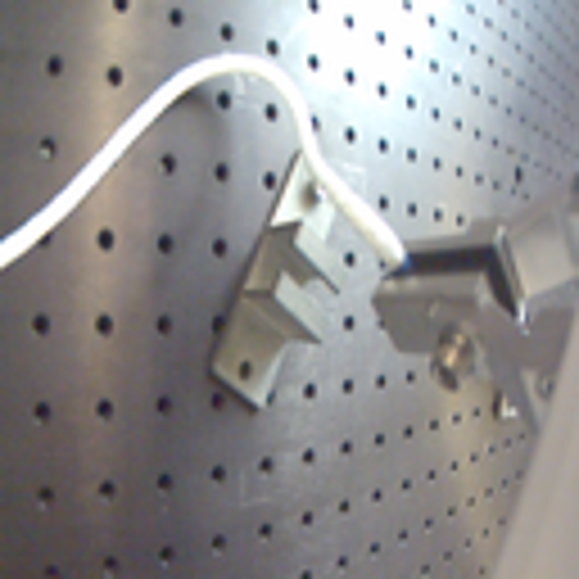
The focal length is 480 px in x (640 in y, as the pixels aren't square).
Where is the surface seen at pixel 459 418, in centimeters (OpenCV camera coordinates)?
(11.0, 6.3, 30.1)

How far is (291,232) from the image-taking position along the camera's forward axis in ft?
0.62

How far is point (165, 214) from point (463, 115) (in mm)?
217

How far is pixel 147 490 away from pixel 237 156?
11.2cm

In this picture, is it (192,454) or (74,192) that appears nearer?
(74,192)

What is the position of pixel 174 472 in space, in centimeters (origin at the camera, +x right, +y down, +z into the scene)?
(-4.9, 5.5, 18.5)

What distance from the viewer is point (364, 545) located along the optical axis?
9.77 inches

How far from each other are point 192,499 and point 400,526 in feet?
0.45

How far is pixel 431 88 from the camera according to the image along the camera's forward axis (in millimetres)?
282

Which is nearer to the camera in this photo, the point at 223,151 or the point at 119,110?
the point at 119,110

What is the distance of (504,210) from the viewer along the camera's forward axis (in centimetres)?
33.5

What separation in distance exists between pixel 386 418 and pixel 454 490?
0.09m

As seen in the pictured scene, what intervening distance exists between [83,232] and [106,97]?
40 millimetres

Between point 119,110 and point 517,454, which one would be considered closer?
point 119,110

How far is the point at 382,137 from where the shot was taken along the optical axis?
256mm

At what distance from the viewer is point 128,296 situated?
0.17 metres

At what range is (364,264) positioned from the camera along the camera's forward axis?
245 mm

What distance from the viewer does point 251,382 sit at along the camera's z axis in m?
0.20

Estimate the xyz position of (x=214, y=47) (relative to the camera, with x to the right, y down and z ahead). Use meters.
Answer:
(-0.034, -0.080, 0.194)

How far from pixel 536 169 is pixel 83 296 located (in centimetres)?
36.2

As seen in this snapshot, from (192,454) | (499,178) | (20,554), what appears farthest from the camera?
(499,178)

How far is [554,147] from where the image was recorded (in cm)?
39.6

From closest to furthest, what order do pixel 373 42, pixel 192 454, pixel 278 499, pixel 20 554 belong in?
1. pixel 20 554
2. pixel 192 454
3. pixel 278 499
4. pixel 373 42
